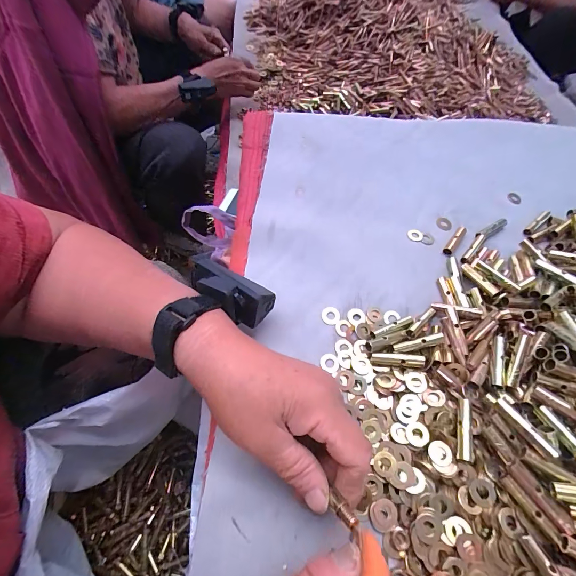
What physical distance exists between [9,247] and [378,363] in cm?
30.2

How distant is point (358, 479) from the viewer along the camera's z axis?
189mm

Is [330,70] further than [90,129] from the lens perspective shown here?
Yes

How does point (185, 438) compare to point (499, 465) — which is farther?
point (185, 438)

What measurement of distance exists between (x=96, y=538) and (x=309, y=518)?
1.321 ft

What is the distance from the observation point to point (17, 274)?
240 mm

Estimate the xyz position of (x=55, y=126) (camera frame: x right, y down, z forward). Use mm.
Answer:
(-450, -314, 622)

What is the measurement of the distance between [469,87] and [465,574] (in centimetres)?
96.0

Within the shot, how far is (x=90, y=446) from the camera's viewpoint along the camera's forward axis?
0.35 meters

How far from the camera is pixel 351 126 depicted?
1.375 feet

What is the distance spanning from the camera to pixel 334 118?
1.404ft

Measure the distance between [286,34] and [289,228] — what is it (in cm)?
88.6

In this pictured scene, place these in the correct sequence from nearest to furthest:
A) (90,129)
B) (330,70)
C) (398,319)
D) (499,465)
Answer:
1. (499,465)
2. (398,319)
3. (90,129)
4. (330,70)

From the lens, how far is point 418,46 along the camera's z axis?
0.80 meters

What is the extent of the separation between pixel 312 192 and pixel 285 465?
27.6cm

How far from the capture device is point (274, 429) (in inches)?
7.34

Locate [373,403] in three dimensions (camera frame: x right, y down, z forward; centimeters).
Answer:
(7.0, 9.4, 26.2)

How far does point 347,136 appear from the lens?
0.40 metres

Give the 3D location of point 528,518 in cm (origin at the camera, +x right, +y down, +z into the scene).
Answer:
(15.6, 15.0, 20.8)

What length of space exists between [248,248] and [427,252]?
0.628 feet

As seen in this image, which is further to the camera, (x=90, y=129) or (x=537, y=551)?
(x=90, y=129)

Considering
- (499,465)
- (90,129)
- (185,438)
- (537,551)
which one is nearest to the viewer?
(537,551)

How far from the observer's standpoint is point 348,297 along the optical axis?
310mm
